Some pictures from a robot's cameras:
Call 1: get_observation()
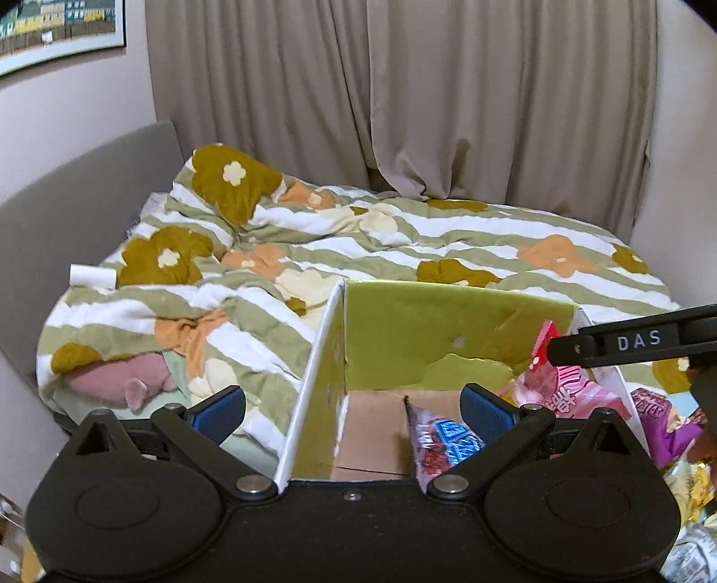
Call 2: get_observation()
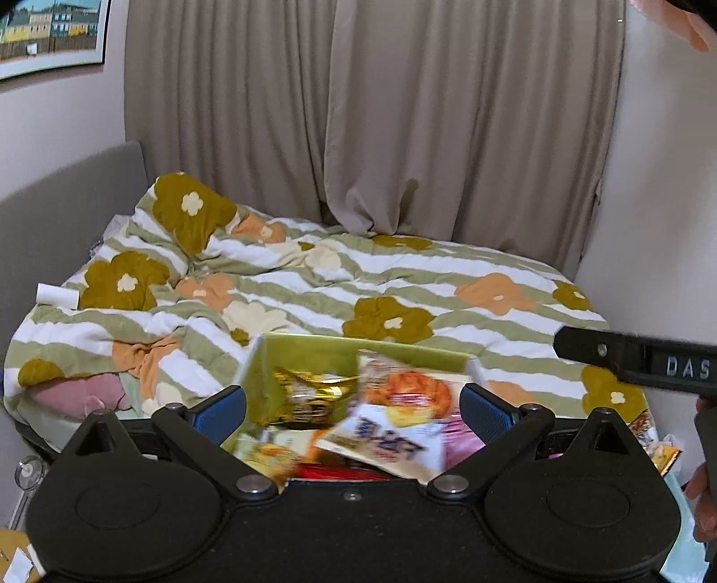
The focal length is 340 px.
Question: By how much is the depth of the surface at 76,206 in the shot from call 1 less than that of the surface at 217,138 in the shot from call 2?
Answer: 46.5 centimeters.

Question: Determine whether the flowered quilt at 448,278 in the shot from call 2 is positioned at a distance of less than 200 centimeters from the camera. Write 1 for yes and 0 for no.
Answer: 1

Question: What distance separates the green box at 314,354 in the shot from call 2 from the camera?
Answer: 36.3 centimeters.

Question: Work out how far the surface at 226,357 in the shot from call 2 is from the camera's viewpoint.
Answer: 67.1 centimeters.

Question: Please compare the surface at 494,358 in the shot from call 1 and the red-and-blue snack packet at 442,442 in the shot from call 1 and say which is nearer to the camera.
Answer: The red-and-blue snack packet at 442,442 in the shot from call 1.

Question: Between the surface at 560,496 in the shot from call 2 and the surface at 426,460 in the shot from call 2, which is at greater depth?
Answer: The surface at 426,460 in the shot from call 2.

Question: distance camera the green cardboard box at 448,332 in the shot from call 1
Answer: 31.6 centimeters.

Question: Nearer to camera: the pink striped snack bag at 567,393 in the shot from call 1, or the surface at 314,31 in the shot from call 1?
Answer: The pink striped snack bag at 567,393 in the shot from call 1.

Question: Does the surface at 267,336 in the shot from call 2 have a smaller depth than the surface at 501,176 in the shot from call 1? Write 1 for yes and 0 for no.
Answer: 1

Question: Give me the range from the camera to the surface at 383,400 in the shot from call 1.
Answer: 33.7 centimeters.

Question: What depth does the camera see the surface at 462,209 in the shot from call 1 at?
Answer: 103.5 centimeters.

